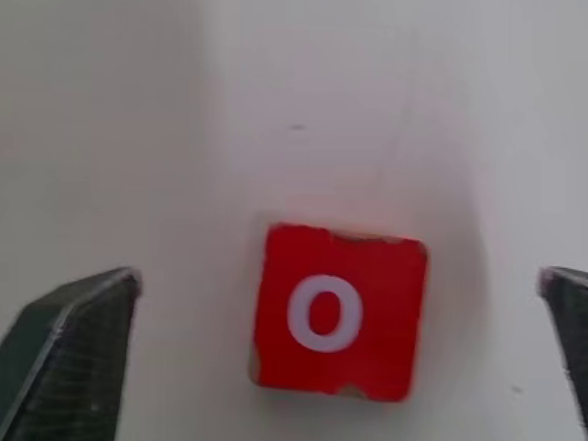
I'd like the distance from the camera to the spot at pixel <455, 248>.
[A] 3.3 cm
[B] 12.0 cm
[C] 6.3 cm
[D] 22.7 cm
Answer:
B
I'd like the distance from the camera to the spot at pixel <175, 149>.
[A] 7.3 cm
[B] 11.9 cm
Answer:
B
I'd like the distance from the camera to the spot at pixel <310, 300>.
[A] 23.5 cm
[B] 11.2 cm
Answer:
B
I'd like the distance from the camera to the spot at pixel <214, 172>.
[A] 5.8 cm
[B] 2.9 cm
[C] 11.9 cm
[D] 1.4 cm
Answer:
C
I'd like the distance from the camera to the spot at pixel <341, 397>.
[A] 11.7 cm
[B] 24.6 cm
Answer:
A
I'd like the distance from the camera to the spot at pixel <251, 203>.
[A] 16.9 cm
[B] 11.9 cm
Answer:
B
